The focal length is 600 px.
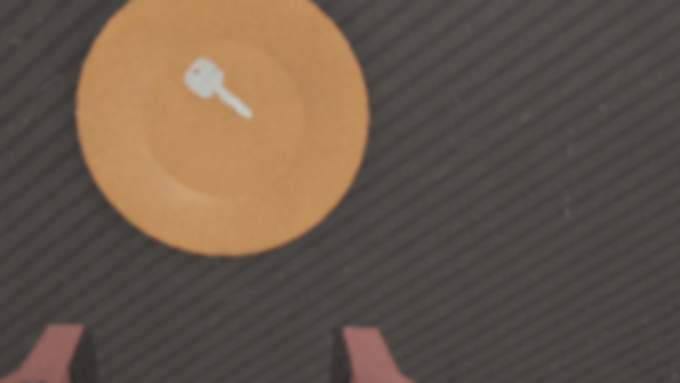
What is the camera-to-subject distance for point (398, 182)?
439 millimetres

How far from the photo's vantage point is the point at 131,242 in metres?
0.429

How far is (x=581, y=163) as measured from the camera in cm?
45.3

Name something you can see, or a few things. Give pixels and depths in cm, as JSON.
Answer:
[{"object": "plate", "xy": [205, 145], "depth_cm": 40.4}, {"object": "key", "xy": [212, 82], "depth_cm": 38.6}]

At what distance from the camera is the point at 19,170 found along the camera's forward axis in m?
0.396

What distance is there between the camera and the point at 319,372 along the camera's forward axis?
49.7cm

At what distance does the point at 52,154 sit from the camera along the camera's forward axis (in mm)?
395

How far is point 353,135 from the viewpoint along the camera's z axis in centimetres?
40.7

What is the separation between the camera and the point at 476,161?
1.448 feet
